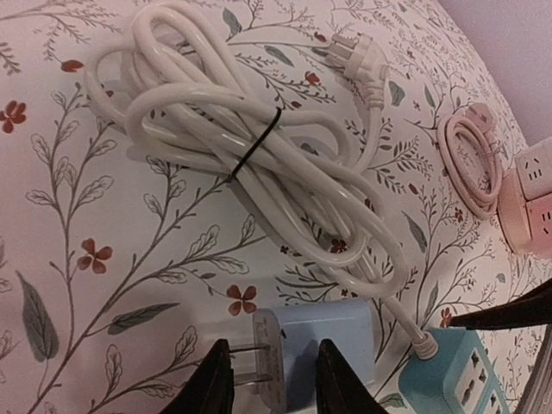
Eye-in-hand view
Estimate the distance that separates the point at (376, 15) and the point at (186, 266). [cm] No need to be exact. 32 centimeters.
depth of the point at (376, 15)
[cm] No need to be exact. 27 centimeters.
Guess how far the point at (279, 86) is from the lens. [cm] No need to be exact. 17 centimeters.
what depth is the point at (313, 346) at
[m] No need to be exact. 0.09 meters.
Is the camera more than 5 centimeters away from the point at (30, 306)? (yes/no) Yes.
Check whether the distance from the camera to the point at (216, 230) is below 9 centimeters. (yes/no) No.
